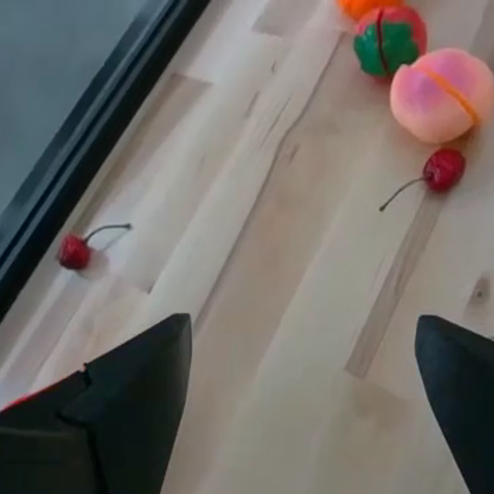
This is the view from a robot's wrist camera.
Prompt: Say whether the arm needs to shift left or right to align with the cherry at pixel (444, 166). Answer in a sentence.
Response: To reach the cherry at pixel (444, 166), the hand has to go right.

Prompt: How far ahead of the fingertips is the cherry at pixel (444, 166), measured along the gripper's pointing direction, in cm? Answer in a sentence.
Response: Looking down the gripper's axis, the fingertips are behind the cherry at pixel (444, 166) by 15.9 cm.

